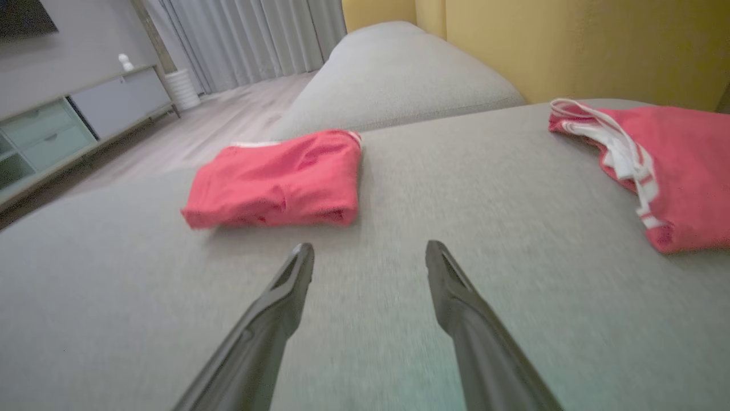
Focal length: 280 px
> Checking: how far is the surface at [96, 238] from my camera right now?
30.1 cm
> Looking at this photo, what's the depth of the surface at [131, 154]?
207.1 cm
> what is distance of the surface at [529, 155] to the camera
26.6 cm
